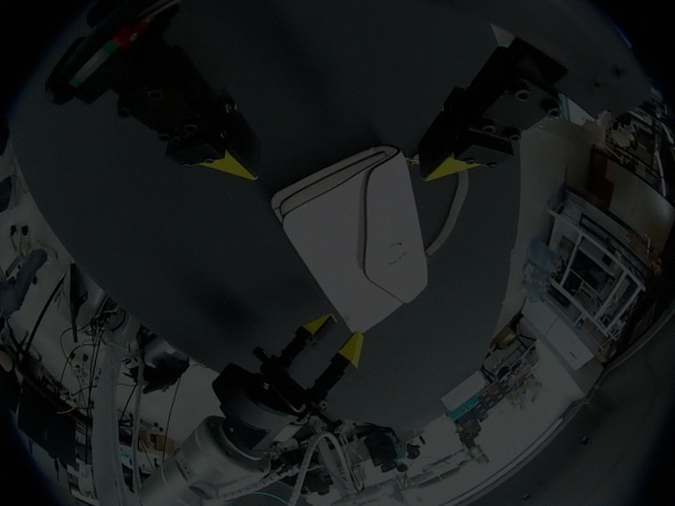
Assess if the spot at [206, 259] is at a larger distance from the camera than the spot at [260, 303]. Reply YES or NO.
NO
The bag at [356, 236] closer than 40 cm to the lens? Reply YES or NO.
YES
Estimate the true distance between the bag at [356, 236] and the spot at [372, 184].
5.1 cm
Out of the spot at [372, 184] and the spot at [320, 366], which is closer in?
the spot at [372, 184]
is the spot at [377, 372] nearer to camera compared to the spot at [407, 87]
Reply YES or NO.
NO
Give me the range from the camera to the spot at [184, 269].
23.0 cm
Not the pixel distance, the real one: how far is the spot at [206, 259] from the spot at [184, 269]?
3.2 cm
